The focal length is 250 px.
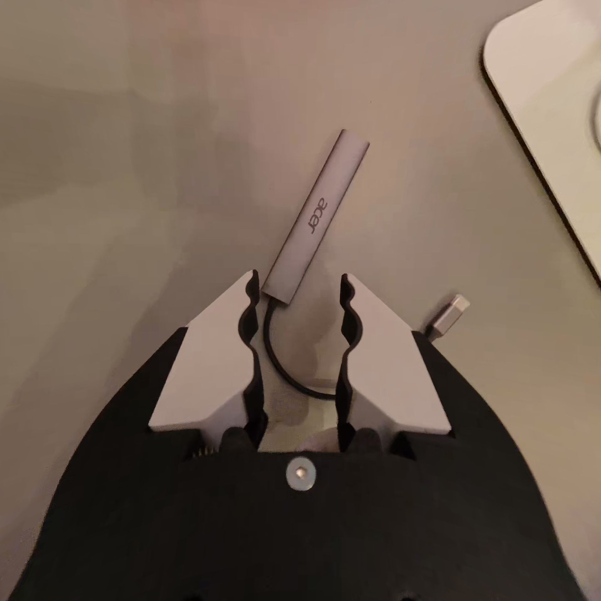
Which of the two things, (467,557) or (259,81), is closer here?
(467,557)

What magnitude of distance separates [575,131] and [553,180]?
0.127 ft

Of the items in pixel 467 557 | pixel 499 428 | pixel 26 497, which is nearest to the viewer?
pixel 467 557

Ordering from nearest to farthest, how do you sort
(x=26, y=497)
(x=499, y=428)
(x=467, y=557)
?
(x=467, y=557)
(x=499, y=428)
(x=26, y=497)

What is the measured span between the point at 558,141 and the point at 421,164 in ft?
0.316

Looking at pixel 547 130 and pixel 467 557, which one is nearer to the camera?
pixel 467 557

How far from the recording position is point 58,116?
6.65 inches

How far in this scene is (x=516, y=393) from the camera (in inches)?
6.86

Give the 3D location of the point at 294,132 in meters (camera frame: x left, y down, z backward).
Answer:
(0.004, -0.116, -0.175)

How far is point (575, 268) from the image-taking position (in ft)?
0.585

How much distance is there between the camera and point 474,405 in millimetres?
67

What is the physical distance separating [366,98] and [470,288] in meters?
0.152

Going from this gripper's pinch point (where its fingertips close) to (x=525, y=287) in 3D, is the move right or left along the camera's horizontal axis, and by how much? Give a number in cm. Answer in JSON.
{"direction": "right", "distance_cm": 15.8}

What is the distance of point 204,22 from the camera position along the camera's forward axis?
0.174 metres

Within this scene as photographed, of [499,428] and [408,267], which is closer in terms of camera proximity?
[499,428]

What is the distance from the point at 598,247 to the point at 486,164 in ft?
0.313

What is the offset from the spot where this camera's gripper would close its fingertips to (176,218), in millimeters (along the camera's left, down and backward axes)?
(84, -41, -18)

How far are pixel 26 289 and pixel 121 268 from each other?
6.2cm

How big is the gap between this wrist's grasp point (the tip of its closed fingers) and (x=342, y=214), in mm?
58

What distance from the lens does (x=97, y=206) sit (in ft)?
0.552

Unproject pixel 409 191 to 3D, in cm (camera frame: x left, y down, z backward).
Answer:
(-7.6, -7.6, -17.6)

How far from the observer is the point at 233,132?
0.173 m

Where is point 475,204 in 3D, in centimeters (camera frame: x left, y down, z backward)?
(-12.3, -6.8, -17.7)

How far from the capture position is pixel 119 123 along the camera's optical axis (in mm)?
170

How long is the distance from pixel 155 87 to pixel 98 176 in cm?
7.2

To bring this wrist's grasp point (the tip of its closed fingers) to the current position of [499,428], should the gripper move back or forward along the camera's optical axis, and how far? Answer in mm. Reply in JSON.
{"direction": "back", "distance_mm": 91}

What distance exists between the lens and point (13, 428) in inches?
6.35
